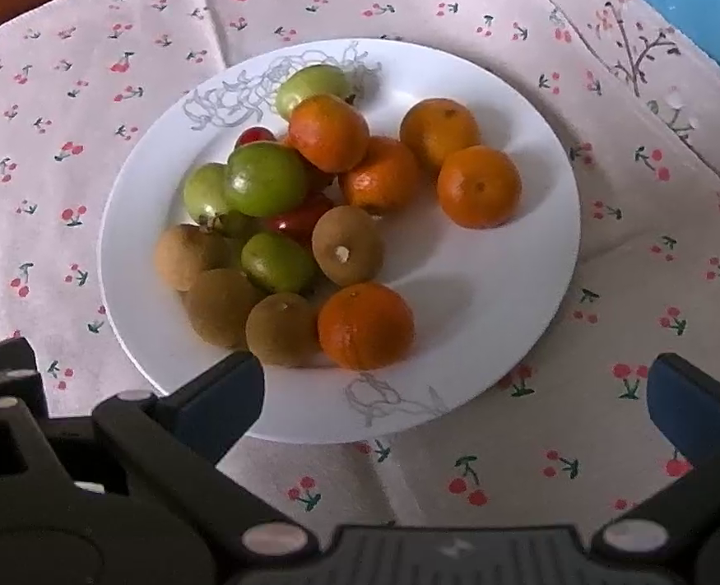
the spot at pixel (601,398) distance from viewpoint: 21.4 cm
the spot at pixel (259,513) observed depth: 6.6 cm
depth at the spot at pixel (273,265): 23.1 cm
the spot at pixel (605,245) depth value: 24.4 cm
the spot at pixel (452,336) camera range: 22.5 cm
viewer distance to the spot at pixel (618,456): 20.3 cm
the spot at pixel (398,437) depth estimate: 21.8 cm
